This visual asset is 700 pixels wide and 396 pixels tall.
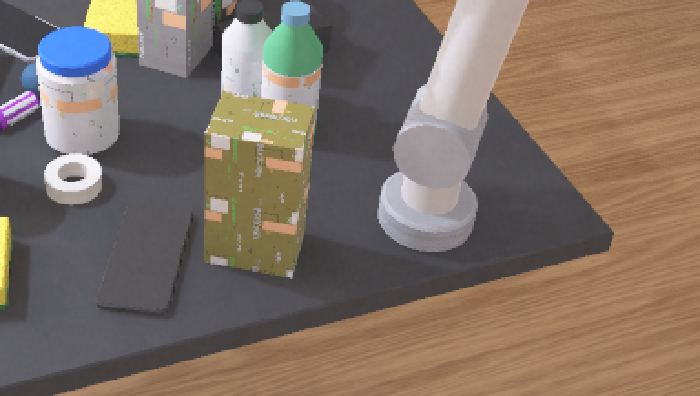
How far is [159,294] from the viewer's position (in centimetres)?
100.8

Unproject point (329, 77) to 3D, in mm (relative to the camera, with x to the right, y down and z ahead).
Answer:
(-26, -146, 1305)

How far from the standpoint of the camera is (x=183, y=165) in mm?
1161

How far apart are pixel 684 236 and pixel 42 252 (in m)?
1.82

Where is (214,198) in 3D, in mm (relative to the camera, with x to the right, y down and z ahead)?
(-126, 0, 997)

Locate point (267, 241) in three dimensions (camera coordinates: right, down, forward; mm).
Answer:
(-79, 41, 1023)

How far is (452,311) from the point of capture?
2.29 m

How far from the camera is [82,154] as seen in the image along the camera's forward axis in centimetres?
114.8

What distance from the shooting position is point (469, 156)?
1.01 m

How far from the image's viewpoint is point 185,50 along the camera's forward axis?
1.25 meters

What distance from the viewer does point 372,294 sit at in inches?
41.25

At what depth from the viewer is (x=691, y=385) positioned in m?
2.20

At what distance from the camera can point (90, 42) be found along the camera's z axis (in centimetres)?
110.8
